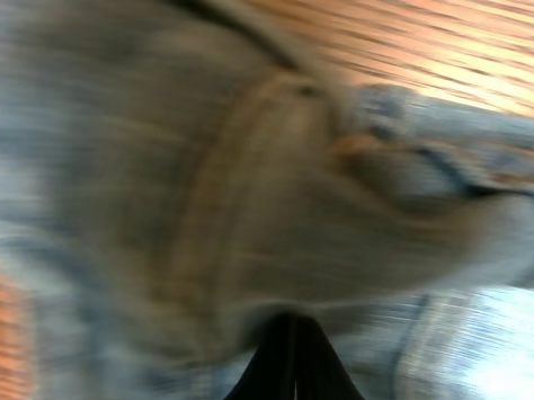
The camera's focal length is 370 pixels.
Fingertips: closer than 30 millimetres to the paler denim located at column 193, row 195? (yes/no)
No.
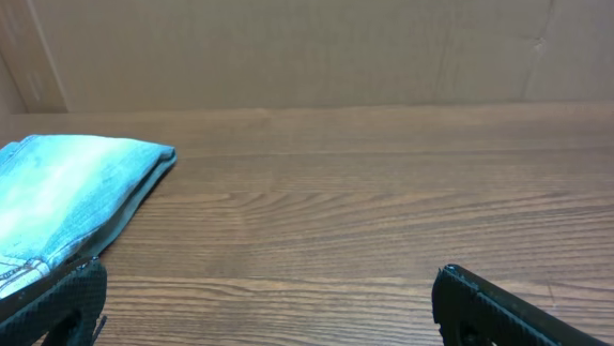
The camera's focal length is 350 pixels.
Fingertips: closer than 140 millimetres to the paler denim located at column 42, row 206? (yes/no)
No.
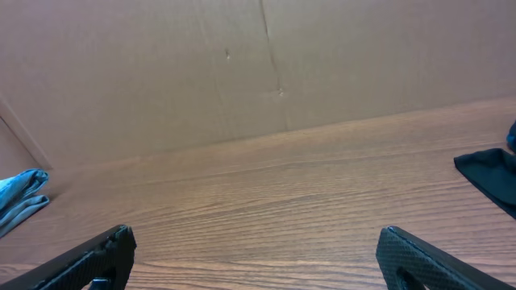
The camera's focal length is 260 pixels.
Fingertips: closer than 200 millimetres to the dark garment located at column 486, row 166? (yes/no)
No.
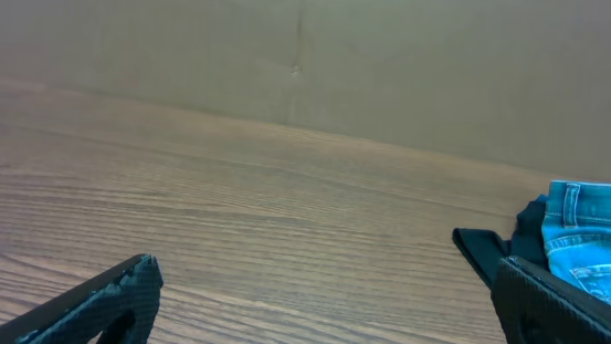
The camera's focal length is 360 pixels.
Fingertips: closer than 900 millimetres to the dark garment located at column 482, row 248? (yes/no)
Yes.
